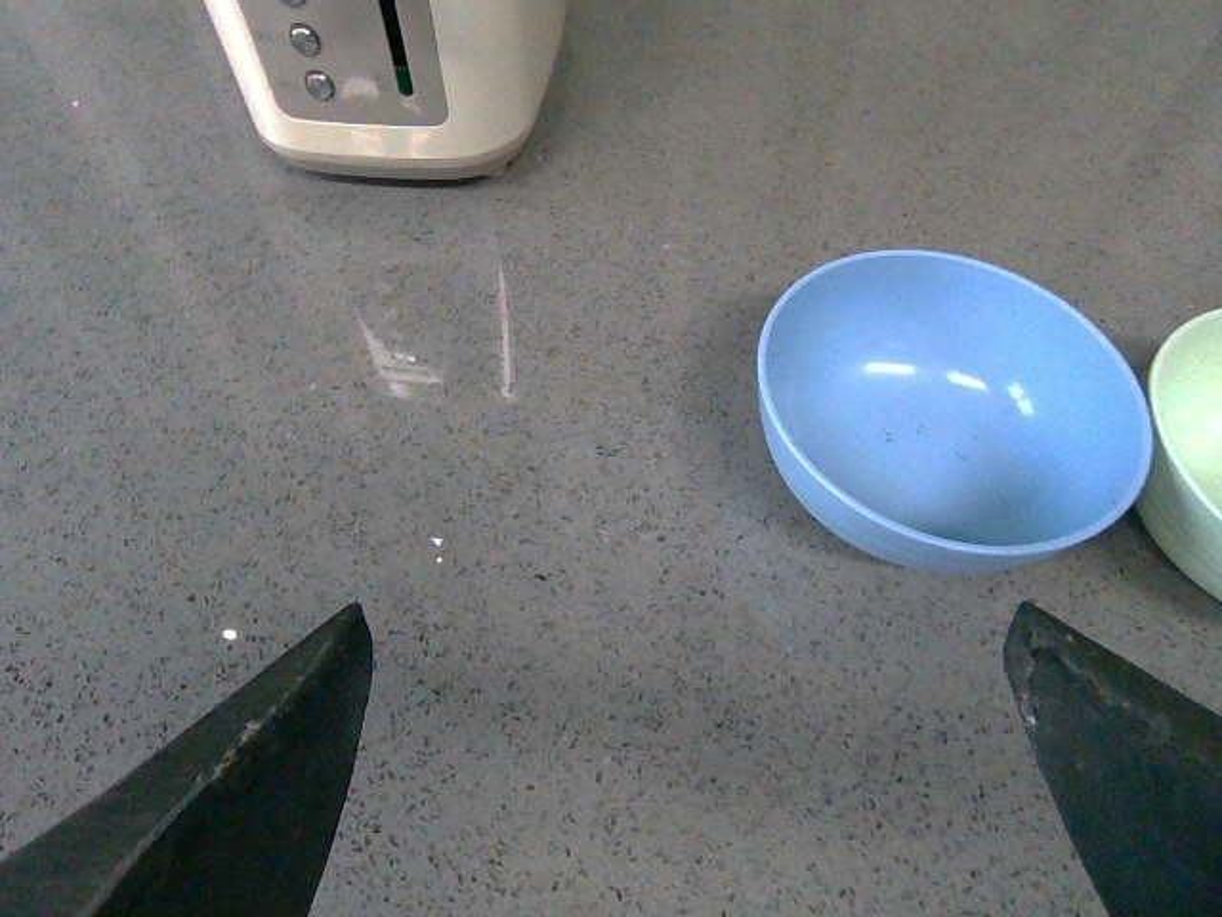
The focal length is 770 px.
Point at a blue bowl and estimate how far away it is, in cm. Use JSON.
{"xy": [955, 404], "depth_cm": 31.1}
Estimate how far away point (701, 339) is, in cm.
35.0
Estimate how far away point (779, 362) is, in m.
0.287
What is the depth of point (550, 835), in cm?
23.2
